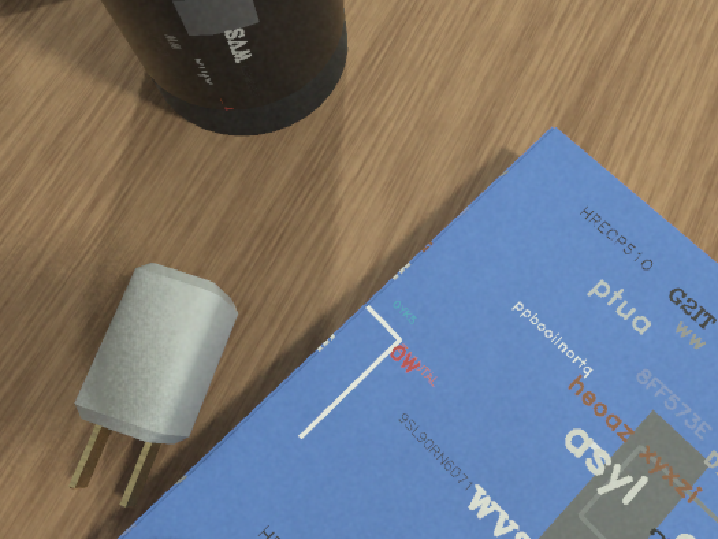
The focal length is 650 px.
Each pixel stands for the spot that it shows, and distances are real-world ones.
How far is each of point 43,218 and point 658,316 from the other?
16.5 centimetres

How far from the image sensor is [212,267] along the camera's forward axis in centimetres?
18.0

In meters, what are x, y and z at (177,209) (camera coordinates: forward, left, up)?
(0.186, 0.051, 0.017)

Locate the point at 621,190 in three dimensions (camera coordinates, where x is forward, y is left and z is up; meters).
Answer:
(0.156, -0.064, 0.019)

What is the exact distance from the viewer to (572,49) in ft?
0.635

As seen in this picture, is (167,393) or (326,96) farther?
(326,96)

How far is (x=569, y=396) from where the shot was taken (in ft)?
0.471

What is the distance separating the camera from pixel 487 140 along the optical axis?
187 mm

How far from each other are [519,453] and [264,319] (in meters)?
0.074

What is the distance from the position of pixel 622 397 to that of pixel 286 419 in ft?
0.246

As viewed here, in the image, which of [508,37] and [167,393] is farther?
[508,37]

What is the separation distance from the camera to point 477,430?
0.468 ft

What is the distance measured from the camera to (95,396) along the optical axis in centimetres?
14.7

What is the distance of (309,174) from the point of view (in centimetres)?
18.7

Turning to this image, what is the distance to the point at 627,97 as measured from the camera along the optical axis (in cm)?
18.8

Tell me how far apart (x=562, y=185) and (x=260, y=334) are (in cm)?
8.7
